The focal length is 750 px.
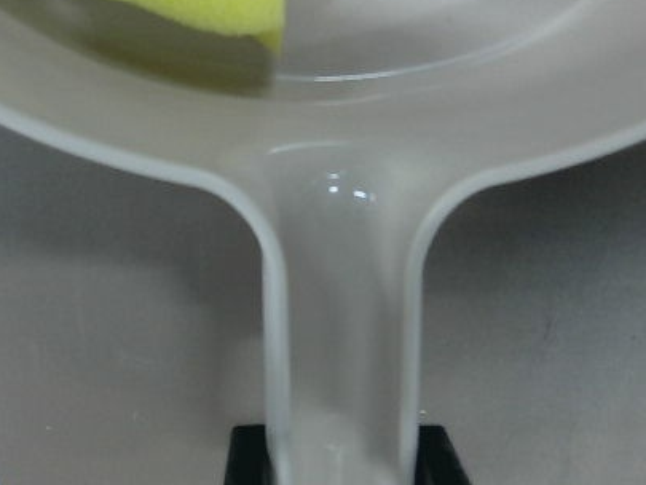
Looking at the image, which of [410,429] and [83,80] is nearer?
[410,429]

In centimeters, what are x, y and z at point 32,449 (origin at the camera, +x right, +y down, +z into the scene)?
(-9.1, 6.5, 22.7)

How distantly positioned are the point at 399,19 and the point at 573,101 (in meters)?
0.049

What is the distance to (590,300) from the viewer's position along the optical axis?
0.727ft

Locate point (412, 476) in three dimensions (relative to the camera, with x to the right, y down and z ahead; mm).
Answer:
(18, 47, 148)

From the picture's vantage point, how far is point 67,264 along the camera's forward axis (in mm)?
207

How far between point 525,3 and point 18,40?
0.121 metres

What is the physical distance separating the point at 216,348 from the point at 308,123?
78 millimetres

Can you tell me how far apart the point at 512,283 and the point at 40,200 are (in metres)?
0.135

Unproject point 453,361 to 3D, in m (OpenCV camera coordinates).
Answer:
(0.039, 0.036, 0.226)

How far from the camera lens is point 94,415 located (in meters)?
0.224

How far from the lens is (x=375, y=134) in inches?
6.64

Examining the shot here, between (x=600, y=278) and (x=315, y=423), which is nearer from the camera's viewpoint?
(x=315, y=423)

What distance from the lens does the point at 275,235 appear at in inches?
5.57

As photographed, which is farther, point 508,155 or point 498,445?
point 498,445

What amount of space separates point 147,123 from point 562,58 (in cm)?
10.0

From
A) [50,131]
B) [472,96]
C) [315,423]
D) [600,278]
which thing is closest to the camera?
[50,131]

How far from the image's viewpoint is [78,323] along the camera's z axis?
0.213m

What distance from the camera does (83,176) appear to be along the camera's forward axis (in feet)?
0.653

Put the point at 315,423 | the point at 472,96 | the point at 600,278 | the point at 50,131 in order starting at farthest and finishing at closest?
the point at 600,278 → the point at 472,96 → the point at 315,423 → the point at 50,131

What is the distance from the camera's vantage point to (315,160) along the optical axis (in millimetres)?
158

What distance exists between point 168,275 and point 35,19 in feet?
0.245

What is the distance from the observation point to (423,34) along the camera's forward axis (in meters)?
0.190
